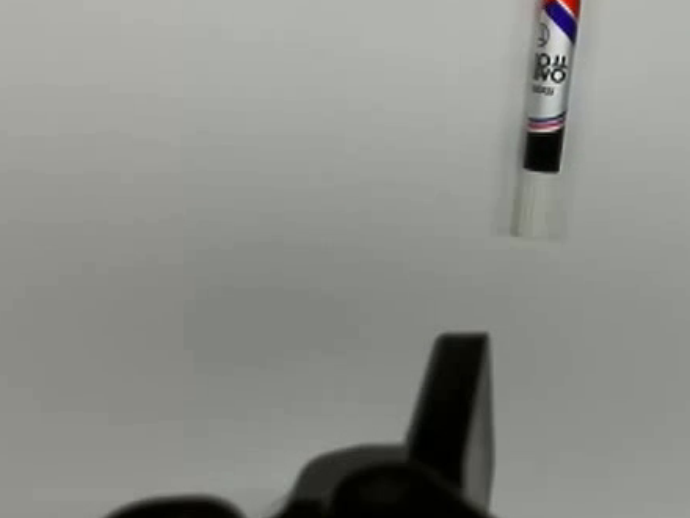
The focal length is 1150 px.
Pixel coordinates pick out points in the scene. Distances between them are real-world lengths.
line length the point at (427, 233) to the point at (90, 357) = 14.2 centimetres
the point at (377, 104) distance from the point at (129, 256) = 11.4 centimetres
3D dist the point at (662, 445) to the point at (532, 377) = 7.1 centimetres
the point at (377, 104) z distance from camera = 46.9 centimetres
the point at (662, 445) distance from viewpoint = 50.9 centimetres
